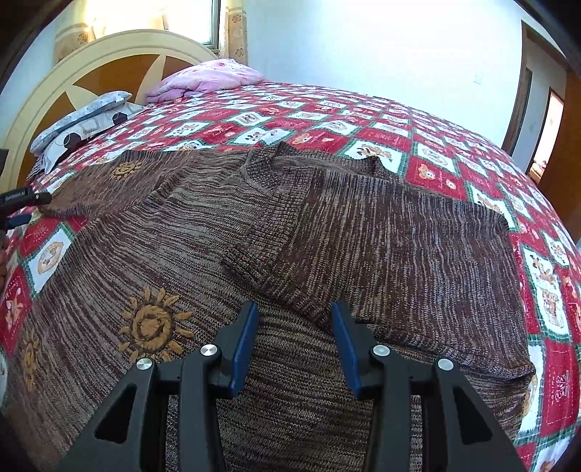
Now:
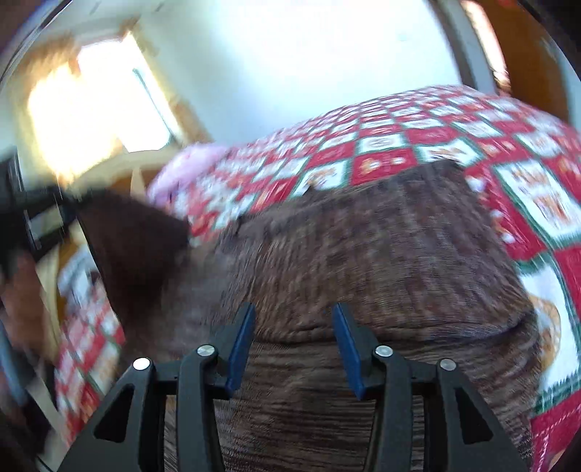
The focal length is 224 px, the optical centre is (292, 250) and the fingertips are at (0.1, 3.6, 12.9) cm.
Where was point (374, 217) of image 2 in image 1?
[436, 228]
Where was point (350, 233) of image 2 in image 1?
[415, 231]
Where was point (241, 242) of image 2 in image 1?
[279, 174]
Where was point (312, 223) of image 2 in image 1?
[373, 199]
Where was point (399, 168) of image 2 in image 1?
[451, 192]
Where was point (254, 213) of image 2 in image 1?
[293, 149]
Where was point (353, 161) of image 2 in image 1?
[409, 158]
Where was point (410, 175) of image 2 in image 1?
[473, 210]
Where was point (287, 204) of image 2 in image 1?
[338, 160]
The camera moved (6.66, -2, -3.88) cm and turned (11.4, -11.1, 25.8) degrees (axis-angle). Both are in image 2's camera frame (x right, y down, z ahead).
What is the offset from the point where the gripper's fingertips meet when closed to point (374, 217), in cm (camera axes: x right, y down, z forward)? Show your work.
Match in image 1: (436, 228)
Lens distortion: too large to triangulate
Depth ≈ 17.8 cm
Right of the camera ≈ 6.9 cm
Down from the camera ≈ -2.7 cm
Offset = (right, down, depth) - fingertips = (6.9, -2.7, 17.8) - (0.1, 3.6, 12.9) = (6.8, -6.3, 4.9) cm
Between the fingers? no
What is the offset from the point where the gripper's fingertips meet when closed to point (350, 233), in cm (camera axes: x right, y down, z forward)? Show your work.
Match in image 1: (415, 231)
Lens distortion: too large to triangulate
Depth ≈ 18.0 cm
Right of the camera = (x - centre x) × depth / focal length = (350 - 292) × 18.0 / 224 = 4.7 cm
Down from the camera = (y - centre y) × depth / focal length = (233 - 250) × 18.0 / 224 = -1.4 cm
Offset = (right, down, depth) - fingertips = (4.7, -1.4, 18.0) - (0.1, 3.6, 12.9) = (4.6, -5.0, 5.1) cm
Between the fingers? no
